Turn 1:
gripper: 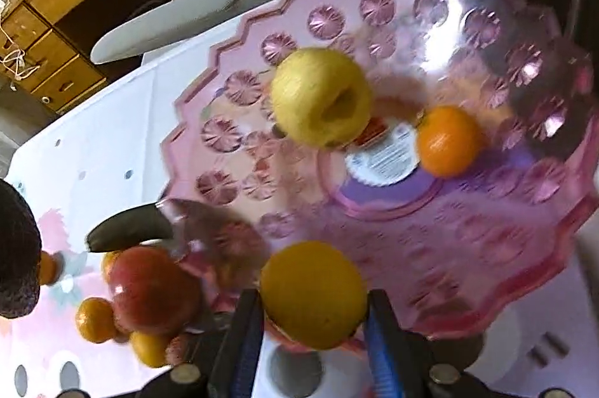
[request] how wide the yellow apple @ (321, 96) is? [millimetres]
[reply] 69
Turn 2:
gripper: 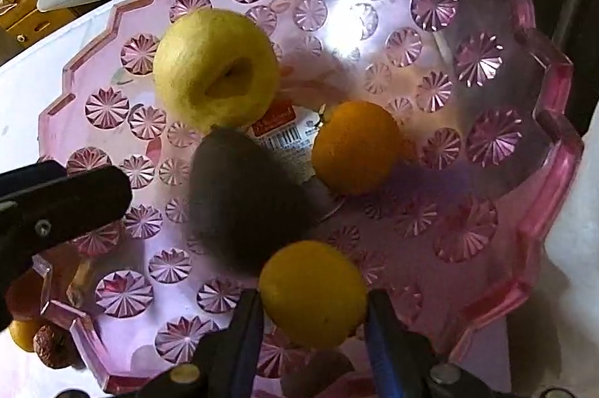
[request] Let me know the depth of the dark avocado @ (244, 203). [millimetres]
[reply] 155
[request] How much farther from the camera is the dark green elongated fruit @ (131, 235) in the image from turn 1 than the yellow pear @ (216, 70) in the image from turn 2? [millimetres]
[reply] 102
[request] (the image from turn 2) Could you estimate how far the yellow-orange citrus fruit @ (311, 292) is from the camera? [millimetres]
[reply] 108
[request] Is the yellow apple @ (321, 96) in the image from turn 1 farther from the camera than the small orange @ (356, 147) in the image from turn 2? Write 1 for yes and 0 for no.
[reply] 1
